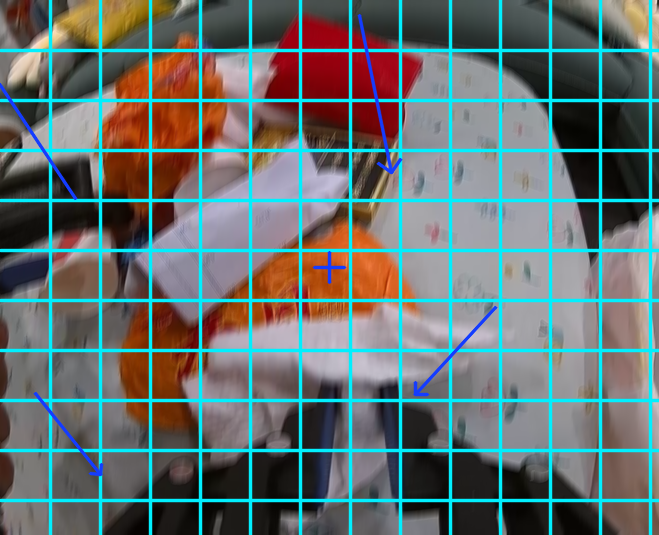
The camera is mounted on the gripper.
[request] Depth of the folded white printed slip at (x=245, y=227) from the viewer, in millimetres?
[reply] 125
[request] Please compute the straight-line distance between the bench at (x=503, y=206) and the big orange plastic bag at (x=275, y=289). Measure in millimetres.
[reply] 137
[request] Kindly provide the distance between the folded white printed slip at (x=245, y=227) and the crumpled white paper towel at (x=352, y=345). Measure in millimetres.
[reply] 62
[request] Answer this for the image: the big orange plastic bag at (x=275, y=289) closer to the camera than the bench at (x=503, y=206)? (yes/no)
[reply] Yes
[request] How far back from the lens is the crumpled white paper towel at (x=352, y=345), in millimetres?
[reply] 109
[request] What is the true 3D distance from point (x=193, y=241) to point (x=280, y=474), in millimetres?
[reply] 86
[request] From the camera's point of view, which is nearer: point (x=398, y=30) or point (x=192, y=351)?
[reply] point (x=192, y=351)
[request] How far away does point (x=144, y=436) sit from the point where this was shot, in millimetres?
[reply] 129
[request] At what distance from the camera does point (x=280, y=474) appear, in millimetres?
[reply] 65
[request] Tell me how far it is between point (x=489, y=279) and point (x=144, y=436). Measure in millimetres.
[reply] 197
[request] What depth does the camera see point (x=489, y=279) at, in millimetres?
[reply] 146
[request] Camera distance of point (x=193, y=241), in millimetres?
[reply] 113
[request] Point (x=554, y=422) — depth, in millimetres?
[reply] 107
